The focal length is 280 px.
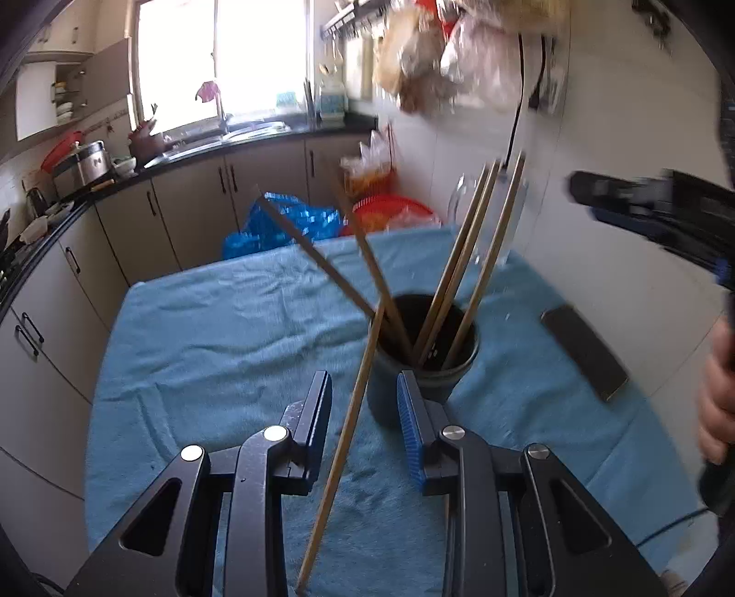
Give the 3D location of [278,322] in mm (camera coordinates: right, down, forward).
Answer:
(-108, 20, 336)

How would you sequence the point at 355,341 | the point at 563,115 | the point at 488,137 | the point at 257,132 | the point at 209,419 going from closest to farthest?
the point at 209,419
the point at 355,341
the point at 563,115
the point at 488,137
the point at 257,132

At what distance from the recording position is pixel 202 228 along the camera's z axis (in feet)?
3.83

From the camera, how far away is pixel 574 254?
0.46 m

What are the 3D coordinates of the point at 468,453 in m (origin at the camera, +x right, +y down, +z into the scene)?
(0.028, 0.041, 0.067)

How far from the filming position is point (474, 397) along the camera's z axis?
26.8 cm

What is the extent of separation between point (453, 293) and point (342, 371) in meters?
0.14

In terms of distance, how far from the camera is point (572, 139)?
0.37m

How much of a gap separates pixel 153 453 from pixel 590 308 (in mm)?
738

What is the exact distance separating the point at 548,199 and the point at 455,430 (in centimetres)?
61.3

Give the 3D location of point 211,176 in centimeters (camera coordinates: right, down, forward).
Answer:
(-69.0, -58.0, 102.9)

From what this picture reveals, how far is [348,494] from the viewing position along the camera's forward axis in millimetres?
196

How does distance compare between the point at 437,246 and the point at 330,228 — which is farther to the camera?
the point at 330,228

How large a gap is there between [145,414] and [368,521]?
0.834 ft

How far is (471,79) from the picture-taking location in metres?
0.43

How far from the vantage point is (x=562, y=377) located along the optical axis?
0.922ft

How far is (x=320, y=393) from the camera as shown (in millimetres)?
99

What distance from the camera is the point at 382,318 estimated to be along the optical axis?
0.19 m

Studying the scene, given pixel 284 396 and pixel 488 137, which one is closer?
pixel 284 396

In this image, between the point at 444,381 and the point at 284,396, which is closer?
the point at 444,381

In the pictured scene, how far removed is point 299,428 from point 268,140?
1.28 meters

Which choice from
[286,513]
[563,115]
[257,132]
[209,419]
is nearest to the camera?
[286,513]

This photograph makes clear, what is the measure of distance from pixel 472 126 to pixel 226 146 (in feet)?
3.21
